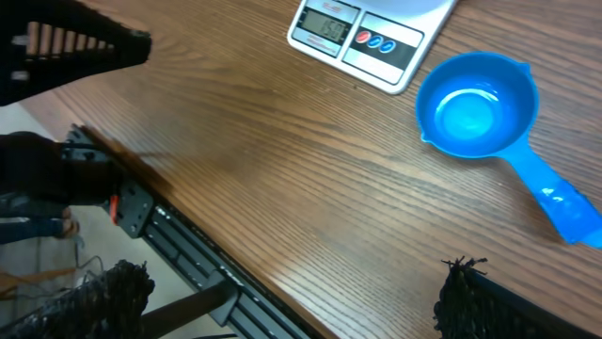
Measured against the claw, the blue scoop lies right.
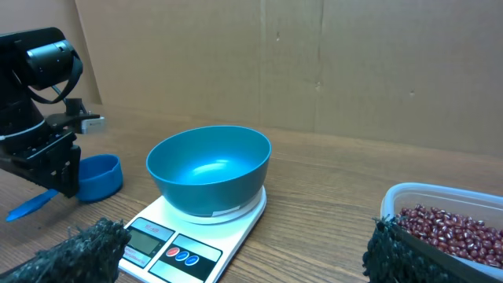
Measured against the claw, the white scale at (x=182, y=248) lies left.
